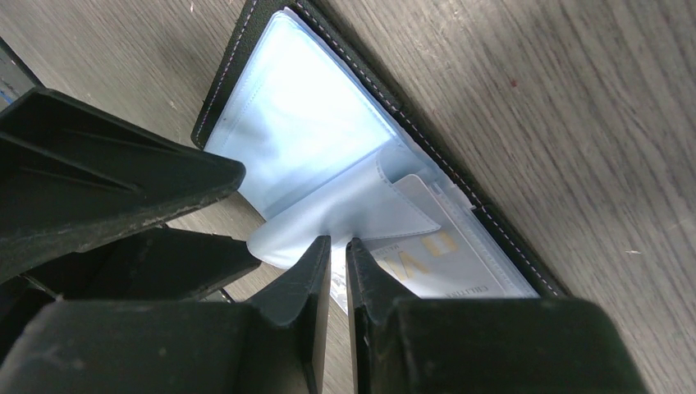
**How far into the scene is the spot at pixel (305, 336), counting from the camera in centimetres? A rough figure will do.**
7

**Could you estimate how far the spot at pixel (495, 240) is from the camera in centimetres? A rough figure will do.**
12

**For the spot at pixel (261, 162) and the spot at pixel (101, 211), how much farther from the camera is the first in centimetres? A rough figure will do.**
4

**the depth at the spot at pixel (505, 130) in centimetres? A rough figure will do.**
10

**camera to the spot at pixel (471, 313) distance pls
In centimetres, please. A rough figure will do.**
3

**Is the spot at pixel (666, 213) out past 15 cm from the camera? (yes/no)**
No.

